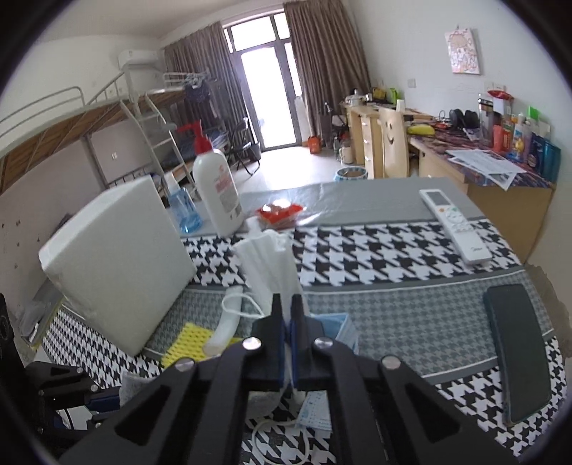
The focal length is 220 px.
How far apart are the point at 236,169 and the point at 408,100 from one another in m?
2.65

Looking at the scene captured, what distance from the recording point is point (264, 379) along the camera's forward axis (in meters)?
0.07

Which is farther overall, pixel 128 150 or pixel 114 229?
pixel 128 150

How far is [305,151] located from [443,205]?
336.7 cm

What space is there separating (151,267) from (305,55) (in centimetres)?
378.4

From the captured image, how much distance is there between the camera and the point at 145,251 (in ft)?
0.74

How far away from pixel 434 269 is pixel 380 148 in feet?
5.25

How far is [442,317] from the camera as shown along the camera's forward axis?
17.6 centimetres

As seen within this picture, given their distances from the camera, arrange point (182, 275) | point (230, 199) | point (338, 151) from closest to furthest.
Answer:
point (182, 275), point (230, 199), point (338, 151)

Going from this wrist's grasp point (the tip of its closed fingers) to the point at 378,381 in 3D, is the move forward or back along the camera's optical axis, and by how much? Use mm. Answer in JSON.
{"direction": "back", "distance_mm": 69}

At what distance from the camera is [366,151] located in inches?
69.82

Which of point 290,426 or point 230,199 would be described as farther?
point 230,199

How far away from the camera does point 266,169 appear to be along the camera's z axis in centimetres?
298.4

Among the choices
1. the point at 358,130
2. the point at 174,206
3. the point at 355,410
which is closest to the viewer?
the point at 355,410

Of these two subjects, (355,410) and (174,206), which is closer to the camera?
(355,410)

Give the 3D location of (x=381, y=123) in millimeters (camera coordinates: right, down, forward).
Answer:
(525, -663, 993)

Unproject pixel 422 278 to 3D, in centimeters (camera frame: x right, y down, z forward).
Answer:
(16.1, 4.2, 22.2)

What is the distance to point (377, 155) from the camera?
154.5 centimetres

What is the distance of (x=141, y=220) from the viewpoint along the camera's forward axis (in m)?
0.22

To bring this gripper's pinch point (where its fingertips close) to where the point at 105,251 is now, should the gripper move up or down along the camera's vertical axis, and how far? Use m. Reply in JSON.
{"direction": "up", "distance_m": 0.029}

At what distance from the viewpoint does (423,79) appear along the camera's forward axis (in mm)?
1139

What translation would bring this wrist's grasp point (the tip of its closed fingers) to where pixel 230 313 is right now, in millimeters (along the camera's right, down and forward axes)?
(-63, 41, 100)

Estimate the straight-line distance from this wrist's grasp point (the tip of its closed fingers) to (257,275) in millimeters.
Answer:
26

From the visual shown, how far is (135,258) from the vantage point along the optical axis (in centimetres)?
21.1

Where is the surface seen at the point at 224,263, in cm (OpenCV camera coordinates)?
(-9.3, 3.0, 32.1)

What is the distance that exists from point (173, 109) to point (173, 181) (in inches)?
162.82

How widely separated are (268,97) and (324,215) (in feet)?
12.45
